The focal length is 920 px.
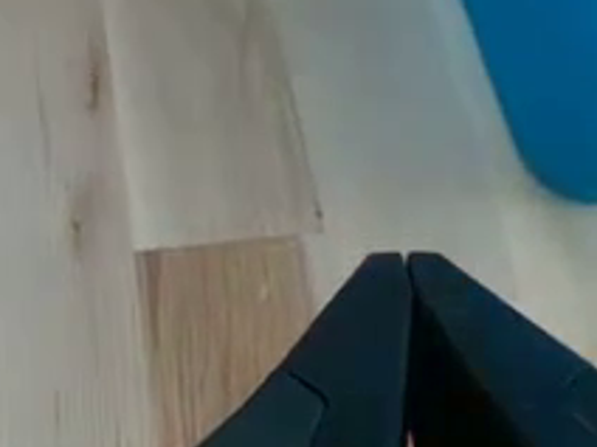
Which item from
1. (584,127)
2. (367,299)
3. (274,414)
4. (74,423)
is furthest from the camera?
(584,127)

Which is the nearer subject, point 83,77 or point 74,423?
point 74,423

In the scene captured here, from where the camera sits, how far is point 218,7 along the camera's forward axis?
23.1 centimetres

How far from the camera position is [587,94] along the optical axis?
0.666 feet

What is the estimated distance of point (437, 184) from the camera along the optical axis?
227 mm

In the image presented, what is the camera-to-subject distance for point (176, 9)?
0.746ft

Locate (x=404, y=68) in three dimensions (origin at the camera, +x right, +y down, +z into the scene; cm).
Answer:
(2.8, -4.1, 23.9)

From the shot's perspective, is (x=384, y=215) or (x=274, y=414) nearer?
(x=274, y=414)

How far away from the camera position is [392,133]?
0.230 metres

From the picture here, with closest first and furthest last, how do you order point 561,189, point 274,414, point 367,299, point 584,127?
point 274,414 → point 367,299 → point 584,127 → point 561,189

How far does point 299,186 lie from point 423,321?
5.18 inches

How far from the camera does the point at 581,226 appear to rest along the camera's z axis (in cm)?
23.4

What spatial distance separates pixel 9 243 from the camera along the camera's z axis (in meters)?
0.193

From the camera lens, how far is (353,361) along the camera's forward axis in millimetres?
77

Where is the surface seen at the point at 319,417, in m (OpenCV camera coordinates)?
(0.002, 0.014, 0.068)

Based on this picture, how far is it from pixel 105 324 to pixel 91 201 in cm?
2.8

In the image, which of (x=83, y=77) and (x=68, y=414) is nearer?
(x=68, y=414)

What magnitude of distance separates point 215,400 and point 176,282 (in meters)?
0.026

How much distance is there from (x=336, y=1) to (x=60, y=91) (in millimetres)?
78

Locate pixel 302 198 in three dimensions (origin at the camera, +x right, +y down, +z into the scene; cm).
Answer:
(0.1, -0.6, 21.6)

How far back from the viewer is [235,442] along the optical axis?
6.5cm

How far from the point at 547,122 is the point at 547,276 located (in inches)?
1.50

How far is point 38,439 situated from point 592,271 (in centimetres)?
13.6
